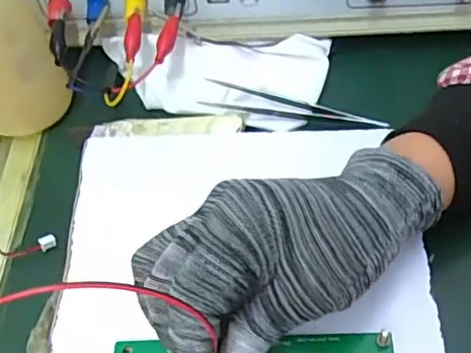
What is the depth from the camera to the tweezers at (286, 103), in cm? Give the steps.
Opposite edges: (208, 82), (389, 126)
True size across the view ≈ 12.0 cm
Apparent size = √((389 - 208)² + (126 - 82)²) = 186 px
Focal length ≈ 570 px
Depth = focal length × true size / apparent size = 570 × 12.0 / 186 = 36.8 cm
